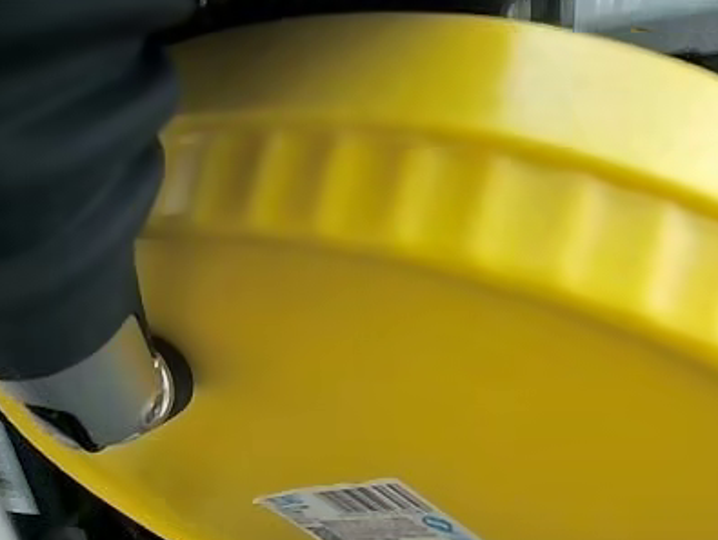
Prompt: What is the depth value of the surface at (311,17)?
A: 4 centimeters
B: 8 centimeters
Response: B: 8 centimeters

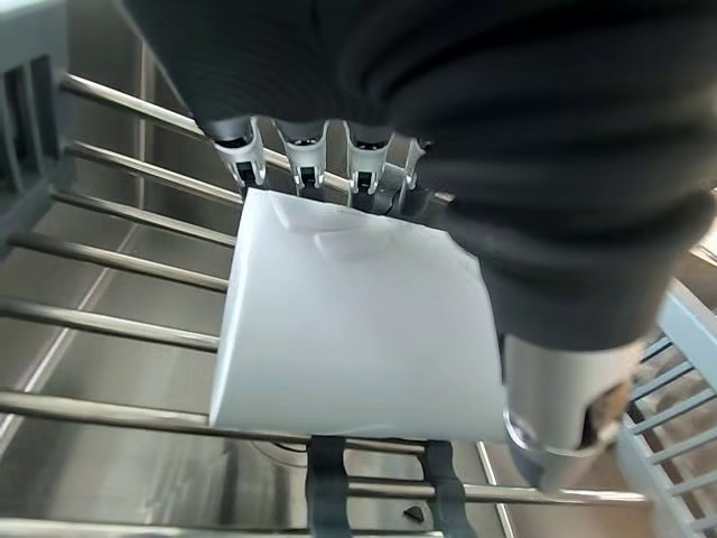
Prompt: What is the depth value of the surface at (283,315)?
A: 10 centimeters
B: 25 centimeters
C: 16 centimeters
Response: A: 10 centimeters

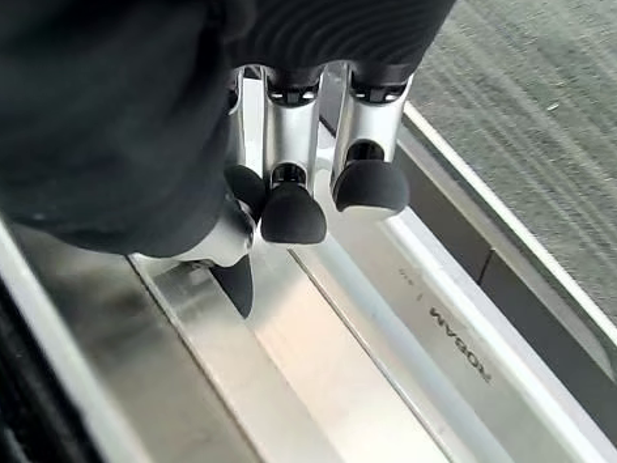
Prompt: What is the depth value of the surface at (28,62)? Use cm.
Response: 4 centimeters

